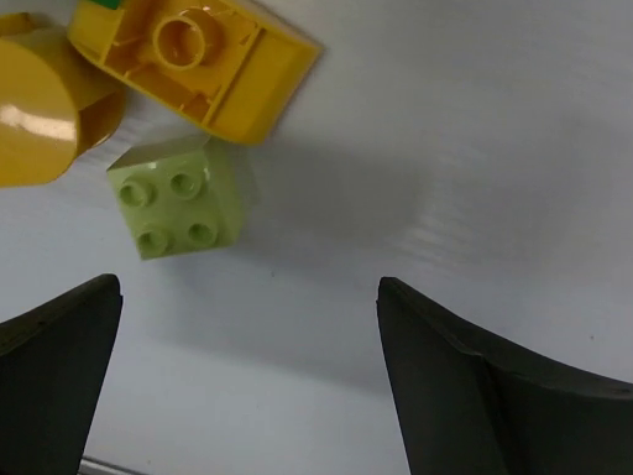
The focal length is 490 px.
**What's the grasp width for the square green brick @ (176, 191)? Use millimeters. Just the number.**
36

